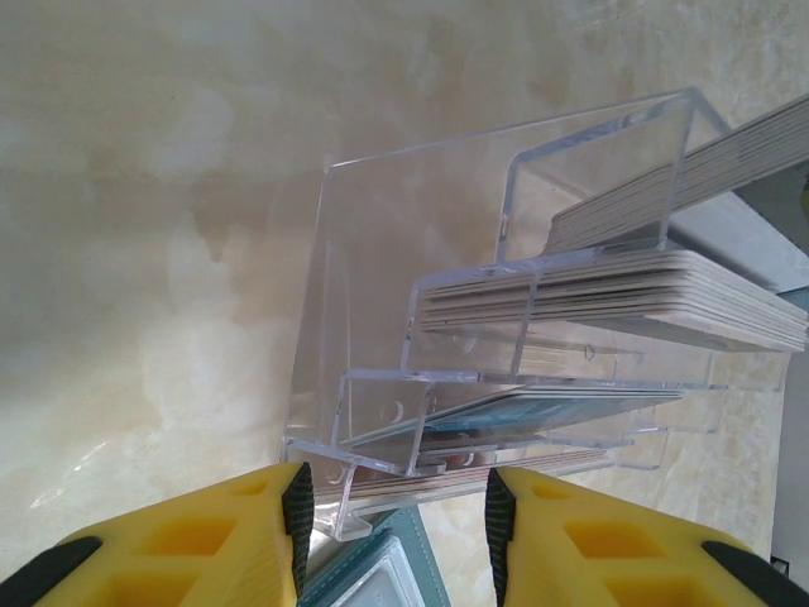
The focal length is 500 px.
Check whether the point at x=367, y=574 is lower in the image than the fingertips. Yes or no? Yes
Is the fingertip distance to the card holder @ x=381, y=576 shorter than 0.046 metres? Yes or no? No
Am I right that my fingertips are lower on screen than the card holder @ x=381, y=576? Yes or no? No
